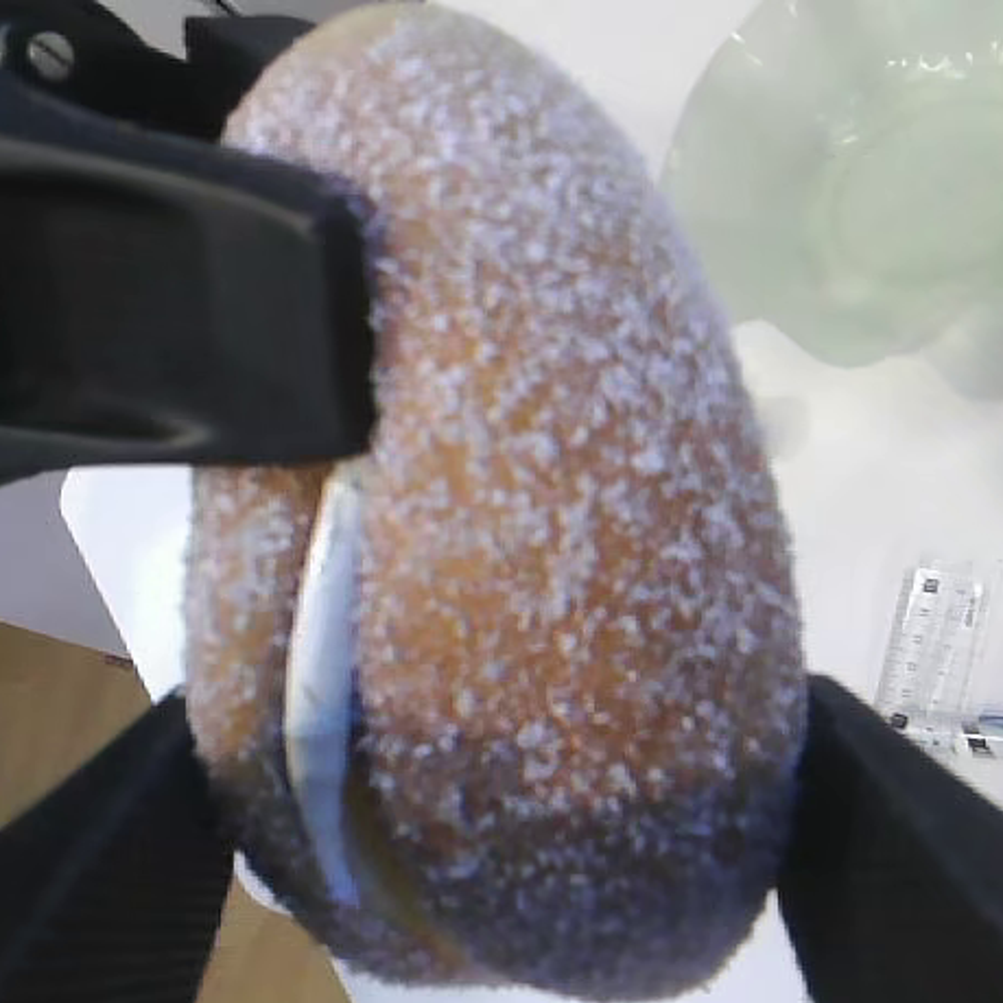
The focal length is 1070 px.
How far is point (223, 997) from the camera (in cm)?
158.8
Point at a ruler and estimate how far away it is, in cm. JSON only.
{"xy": [940, 617], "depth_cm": 40.3}
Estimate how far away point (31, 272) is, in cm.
9.1
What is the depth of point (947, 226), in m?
0.47
